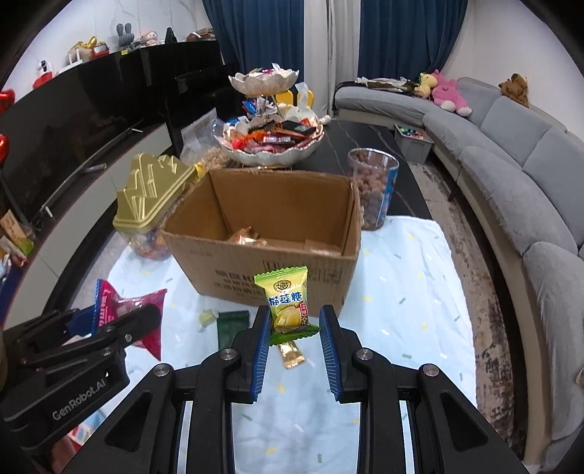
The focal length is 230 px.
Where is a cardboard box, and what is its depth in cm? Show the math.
Position in the image: (305, 213)
Edge pixels: (250, 305), (272, 171)
Apparent size = sqrt((272 - 250)**2 + (305 - 171)**2) = 136 px
Real size ~ 19.9 cm
Distance from the camera = focal length * real size / apparent size = 230 * 19.9 / 136 = 33.7 cm
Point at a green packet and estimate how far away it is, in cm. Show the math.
Position in the image: (284, 285)
Edge pixels: (279, 269), (296, 339)
Apparent size = sqrt((296 - 279)**2 + (339 - 269)**2) = 72 px
Real size ~ 3.9 cm
Distance from the camera = focal length * real size / apparent size = 230 * 3.9 / 72 = 12.5 cm
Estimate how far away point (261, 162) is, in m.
0.476
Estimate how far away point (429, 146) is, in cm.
131.2
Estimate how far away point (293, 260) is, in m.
0.220
